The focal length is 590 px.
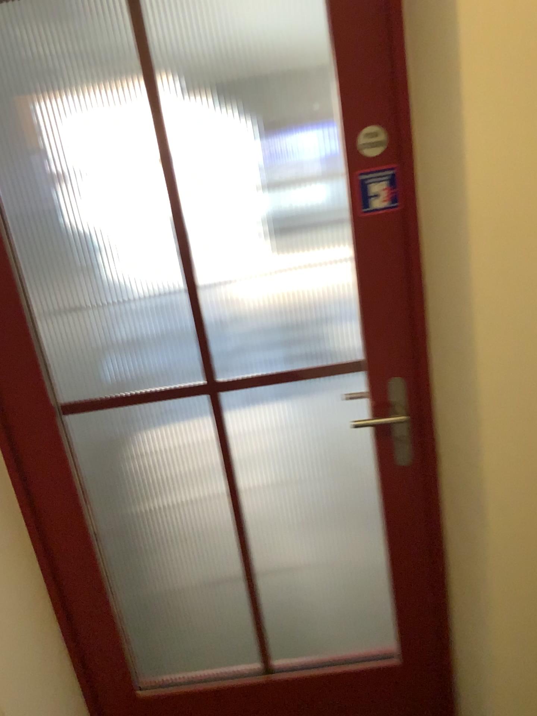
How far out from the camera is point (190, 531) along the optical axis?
108 inches

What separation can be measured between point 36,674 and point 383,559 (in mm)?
1441

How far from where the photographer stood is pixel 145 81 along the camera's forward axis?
4.05ft

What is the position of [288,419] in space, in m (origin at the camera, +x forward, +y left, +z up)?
(3.13, -0.10, -0.34)

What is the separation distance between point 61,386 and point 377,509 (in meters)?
1.66

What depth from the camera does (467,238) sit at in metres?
0.95

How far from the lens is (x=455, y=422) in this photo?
115cm

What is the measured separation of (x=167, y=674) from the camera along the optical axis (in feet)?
6.49

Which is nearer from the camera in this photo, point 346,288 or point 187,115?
point 187,115

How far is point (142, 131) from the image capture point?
1264 mm

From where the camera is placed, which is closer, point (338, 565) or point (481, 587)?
point (481, 587)

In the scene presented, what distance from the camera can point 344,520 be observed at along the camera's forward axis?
8.96 feet

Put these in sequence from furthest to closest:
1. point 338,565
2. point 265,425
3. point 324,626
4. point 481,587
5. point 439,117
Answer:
point 265,425 > point 338,565 > point 324,626 > point 481,587 > point 439,117

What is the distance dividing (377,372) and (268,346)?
0.27 meters

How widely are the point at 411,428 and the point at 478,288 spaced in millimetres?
519

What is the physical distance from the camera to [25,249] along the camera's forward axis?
4.35ft

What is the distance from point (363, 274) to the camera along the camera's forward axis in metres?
1.31

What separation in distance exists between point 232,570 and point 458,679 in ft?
3.90

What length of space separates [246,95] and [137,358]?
65cm

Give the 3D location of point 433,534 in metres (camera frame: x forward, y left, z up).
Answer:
(1.50, -0.42, -0.45)

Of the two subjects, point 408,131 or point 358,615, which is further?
point 358,615

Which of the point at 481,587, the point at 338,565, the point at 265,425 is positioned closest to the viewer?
the point at 481,587

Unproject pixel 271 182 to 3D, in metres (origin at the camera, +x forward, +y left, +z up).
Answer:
(1.29, 0.00, 0.38)
